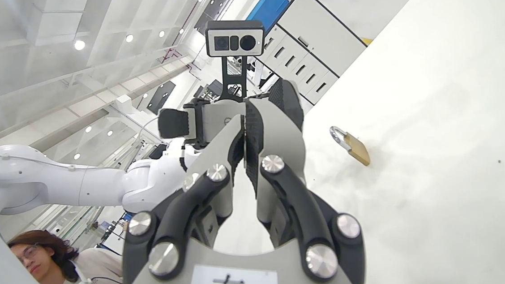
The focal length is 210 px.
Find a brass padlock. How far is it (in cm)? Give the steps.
Location: (351, 147)
Endpoints: (331, 126), (370, 162)
Size in the image = √((370 - 331)² + (162 - 126)²) = 53 px
Physical size ≈ 6.9 cm
Depth = focal length × physical size / size in the image = 210 × 6.9 / 53 = 27.3 cm
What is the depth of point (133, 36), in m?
4.87
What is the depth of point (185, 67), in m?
6.16
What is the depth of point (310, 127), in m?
0.52
